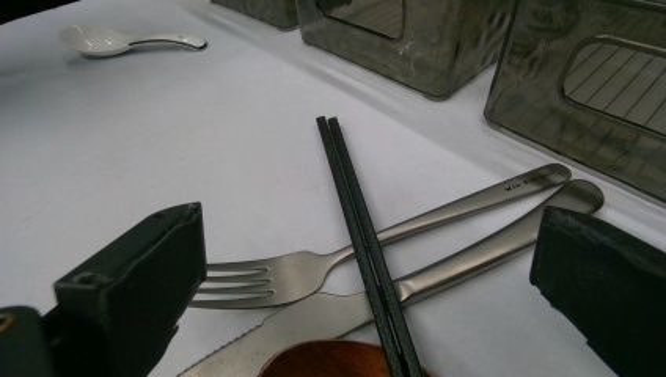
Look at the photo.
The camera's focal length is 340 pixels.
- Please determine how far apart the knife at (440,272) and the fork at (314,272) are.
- roughly 5.3 centimeters
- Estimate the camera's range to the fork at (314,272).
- roughly 15.0 centimeters
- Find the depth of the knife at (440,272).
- roughly 13.9 centimeters
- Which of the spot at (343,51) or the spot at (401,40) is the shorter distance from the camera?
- the spot at (401,40)
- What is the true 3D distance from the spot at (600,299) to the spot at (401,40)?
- roughly 18.7 centimeters
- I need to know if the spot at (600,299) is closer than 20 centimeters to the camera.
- yes
